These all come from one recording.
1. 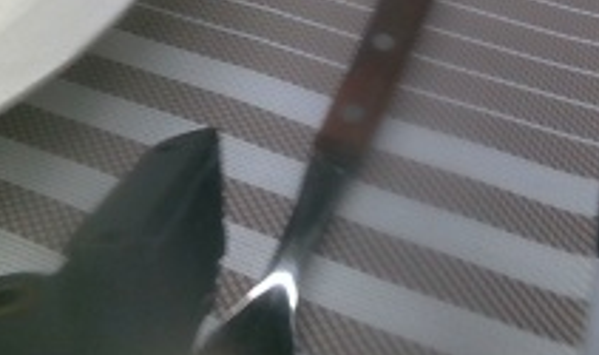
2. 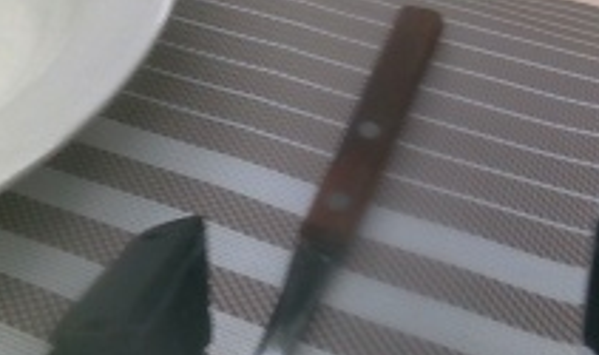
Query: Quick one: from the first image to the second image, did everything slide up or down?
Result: Down
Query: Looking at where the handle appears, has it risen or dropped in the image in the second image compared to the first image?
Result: Dropped
